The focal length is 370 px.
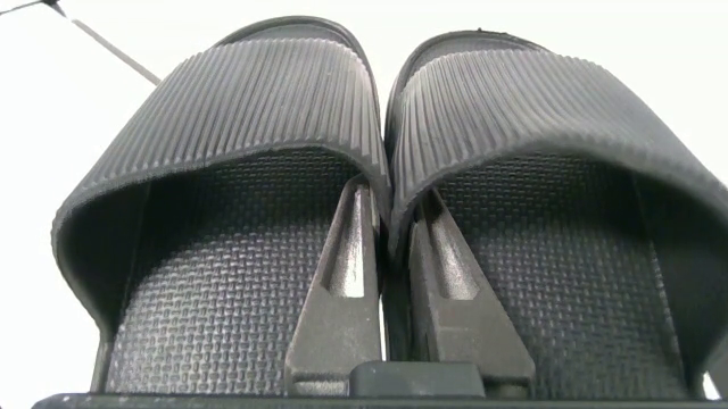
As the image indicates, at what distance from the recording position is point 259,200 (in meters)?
0.168

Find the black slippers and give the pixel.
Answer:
(273, 125)

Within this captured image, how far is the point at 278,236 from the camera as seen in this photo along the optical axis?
0.155 m

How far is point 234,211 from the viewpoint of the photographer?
0.166 m

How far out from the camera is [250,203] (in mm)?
167

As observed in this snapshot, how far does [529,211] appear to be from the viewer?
15.9cm
